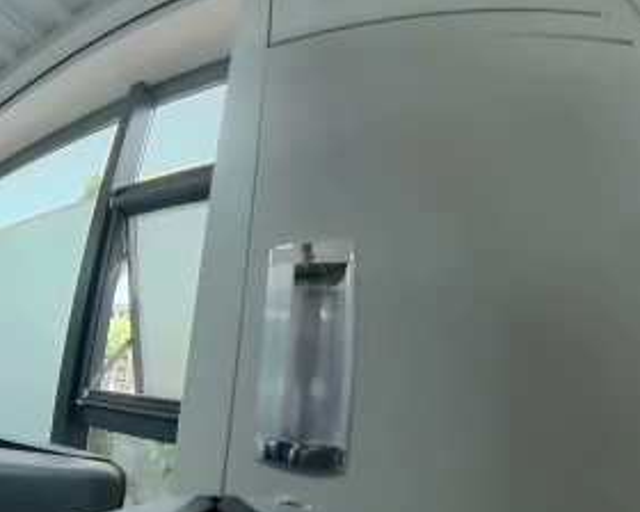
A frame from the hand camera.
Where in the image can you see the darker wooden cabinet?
No darker wooden cabinet visible
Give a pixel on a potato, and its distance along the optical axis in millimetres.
Not in this picture
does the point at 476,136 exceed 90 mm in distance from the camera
Yep
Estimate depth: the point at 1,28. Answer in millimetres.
1299
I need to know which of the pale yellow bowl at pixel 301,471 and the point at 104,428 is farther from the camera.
Not in this picture
